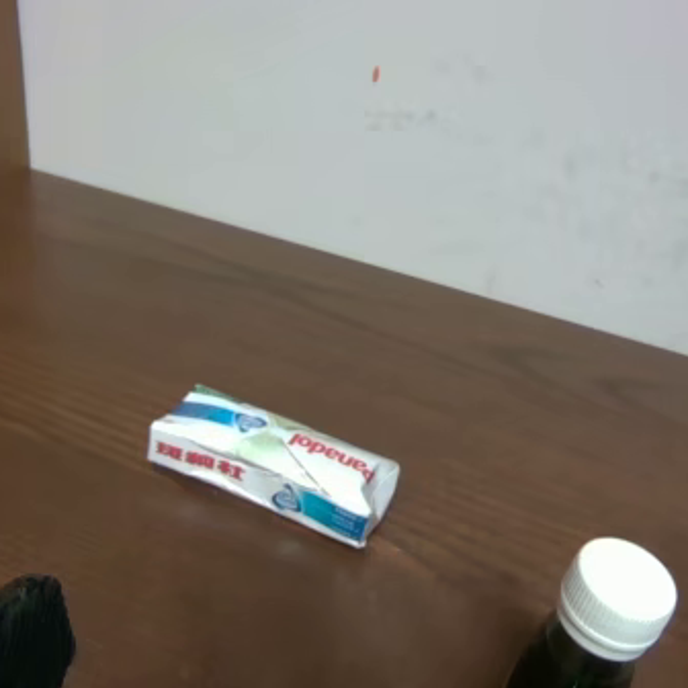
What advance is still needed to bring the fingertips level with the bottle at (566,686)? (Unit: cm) About 6.2 cm, forward only.
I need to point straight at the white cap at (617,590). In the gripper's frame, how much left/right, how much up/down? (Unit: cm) Move 6.9 cm right and 6.3 cm down.
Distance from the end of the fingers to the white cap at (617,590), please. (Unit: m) The gap is 0.115 m.
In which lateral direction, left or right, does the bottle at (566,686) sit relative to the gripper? Right, that's it.
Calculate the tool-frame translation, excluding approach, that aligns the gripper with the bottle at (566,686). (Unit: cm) Go 5.8 cm right and 9.5 cm down.
